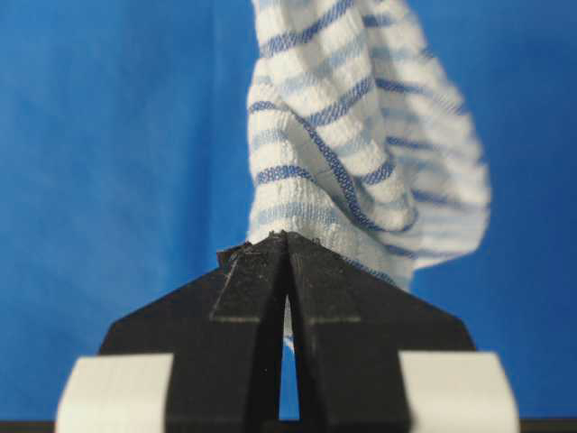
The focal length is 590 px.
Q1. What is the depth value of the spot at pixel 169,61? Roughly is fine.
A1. The distance from the camera to the spot at pixel 169,61 is 41 cm.

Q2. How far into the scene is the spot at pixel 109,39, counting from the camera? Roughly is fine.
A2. In this image, the depth of the spot at pixel 109,39 is roughly 41 cm.

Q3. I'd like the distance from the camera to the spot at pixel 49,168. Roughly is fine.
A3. The image puts the spot at pixel 49,168 at a depth of 39 cm.

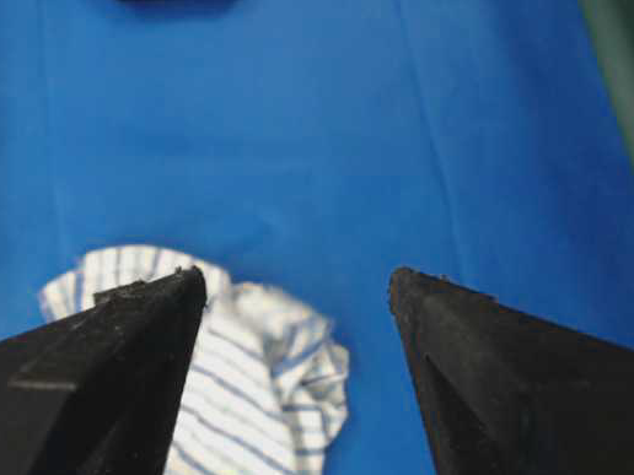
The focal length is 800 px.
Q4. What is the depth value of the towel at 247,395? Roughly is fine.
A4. The distance from the camera to the towel at 247,395 is 49 cm.

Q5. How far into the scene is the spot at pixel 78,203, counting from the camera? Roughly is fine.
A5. In this image, the depth of the spot at pixel 78,203 is roughly 54 cm.

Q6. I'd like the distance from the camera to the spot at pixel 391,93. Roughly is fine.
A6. The image puts the spot at pixel 391,93 at a depth of 61 cm.

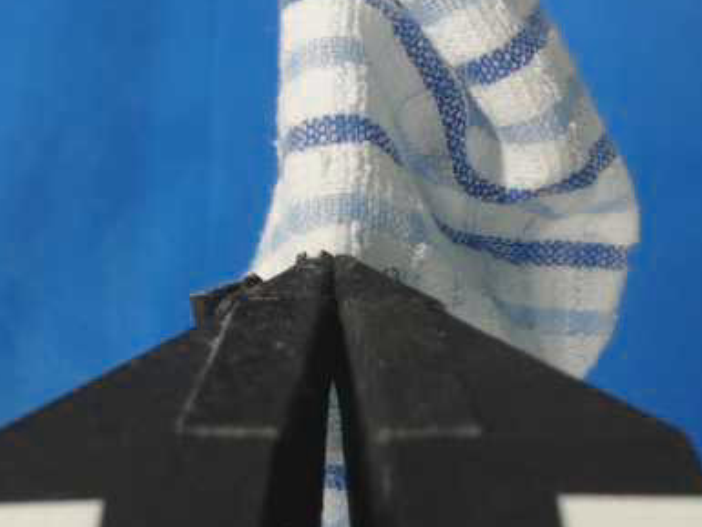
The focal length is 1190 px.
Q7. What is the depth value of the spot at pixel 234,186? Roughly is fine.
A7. The distance from the camera to the spot at pixel 234,186 is 54 cm.

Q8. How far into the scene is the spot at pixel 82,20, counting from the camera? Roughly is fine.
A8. In this image, the depth of the spot at pixel 82,20 is roughly 57 cm.

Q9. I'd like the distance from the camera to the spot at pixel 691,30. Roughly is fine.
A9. The image puts the spot at pixel 691,30 at a depth of 58 cm.

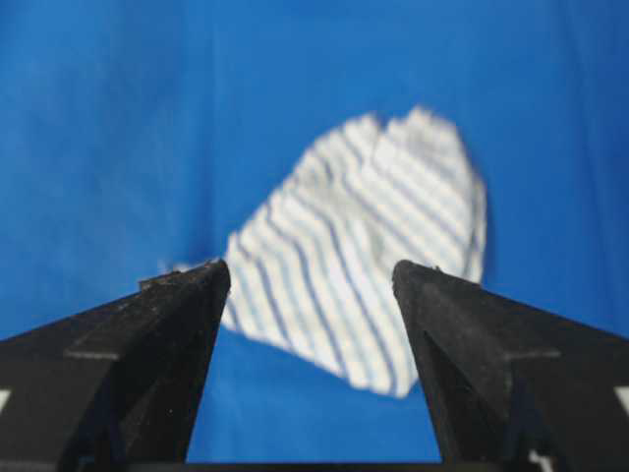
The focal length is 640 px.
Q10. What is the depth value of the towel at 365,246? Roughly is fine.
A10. The distance from the camera to the towel at 365,246 is 42 cm.

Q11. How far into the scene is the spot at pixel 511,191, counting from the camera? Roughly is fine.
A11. In this image, the depth of the spot at pixel 511,191 is roughly 45 cm.

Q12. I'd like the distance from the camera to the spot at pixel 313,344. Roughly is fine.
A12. The image puts the spot at pixel 313,344 at a depth of 42 cm.

